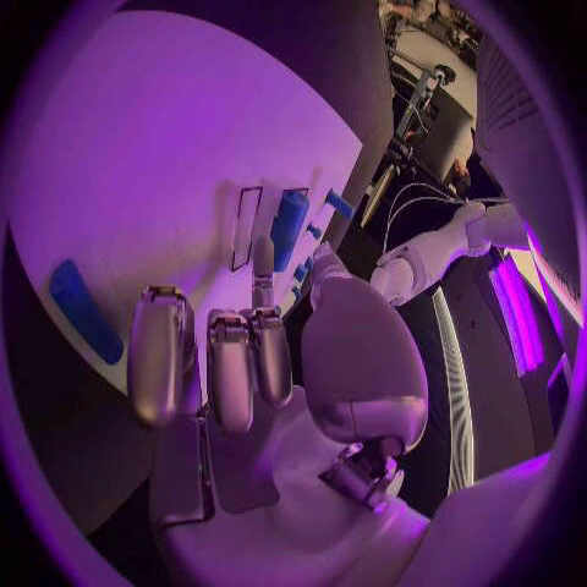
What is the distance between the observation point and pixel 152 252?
0.070m

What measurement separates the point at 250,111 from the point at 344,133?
0.162 m

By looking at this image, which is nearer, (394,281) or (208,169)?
(208,169)

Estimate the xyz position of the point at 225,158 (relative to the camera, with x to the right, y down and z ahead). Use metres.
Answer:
(-0.037, -0.062, 0.079)

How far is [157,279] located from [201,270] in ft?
0.115

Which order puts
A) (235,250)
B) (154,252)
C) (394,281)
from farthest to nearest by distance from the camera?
(394,281) → (235,250) → (154,252)

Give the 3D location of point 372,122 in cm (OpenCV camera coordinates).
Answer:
(16.3, -26.6, 22.9)

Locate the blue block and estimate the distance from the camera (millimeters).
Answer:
(290, 225), 130 millimeters

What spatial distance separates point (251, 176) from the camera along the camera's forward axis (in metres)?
0.103

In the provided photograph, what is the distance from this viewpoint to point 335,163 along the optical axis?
19.8 cm

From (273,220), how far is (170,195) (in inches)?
3.38

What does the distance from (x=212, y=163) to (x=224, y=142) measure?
12mm

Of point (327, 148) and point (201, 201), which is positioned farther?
point (327, 148)

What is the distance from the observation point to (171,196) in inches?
2.55

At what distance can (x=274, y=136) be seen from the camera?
9.7 centimetres

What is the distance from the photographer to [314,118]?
115 mm

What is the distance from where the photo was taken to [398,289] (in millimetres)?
313

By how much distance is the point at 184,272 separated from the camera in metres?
0.097
